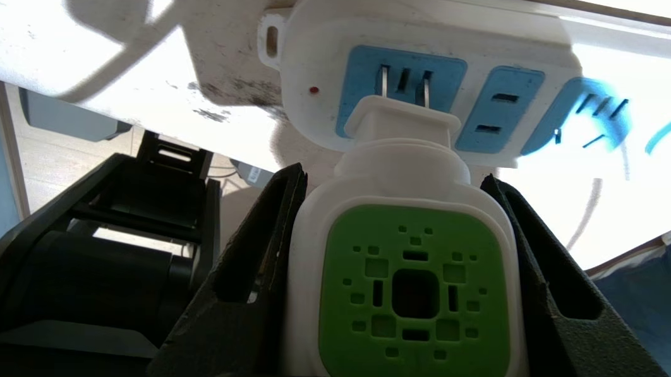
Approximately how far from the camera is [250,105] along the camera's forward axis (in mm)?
165

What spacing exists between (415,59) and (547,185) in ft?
0.42

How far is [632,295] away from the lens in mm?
1043

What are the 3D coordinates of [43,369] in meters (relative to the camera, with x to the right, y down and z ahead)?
(-0.188, 0.117, 0.270)

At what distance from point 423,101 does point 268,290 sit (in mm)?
75

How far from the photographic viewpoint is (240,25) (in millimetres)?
138

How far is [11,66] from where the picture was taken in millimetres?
158

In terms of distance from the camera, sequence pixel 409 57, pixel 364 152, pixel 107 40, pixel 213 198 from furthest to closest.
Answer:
pixel 213 198, pixel 107 40, pixel 409 57, pixel 364 152

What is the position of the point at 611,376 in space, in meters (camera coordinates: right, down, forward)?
(0.046, 0.031, 0.064)

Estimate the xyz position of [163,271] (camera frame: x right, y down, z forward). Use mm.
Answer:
(-156, 75, 377)

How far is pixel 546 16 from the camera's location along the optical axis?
0.12 m

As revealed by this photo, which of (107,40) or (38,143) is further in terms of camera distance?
(38,143)

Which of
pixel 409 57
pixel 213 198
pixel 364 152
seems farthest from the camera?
pixel 213 198

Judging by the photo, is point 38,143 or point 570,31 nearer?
point 570,31

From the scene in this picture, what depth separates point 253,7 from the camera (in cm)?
13.3

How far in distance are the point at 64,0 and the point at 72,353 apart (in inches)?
9.75

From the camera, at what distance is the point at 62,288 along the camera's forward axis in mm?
329

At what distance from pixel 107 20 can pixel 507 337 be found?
15.0 cm

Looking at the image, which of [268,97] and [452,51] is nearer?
[452,51]

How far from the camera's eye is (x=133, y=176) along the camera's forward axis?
616 millimetres

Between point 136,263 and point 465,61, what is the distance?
0.35m

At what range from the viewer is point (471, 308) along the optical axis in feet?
0.25

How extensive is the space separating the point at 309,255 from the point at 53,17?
0.411ft
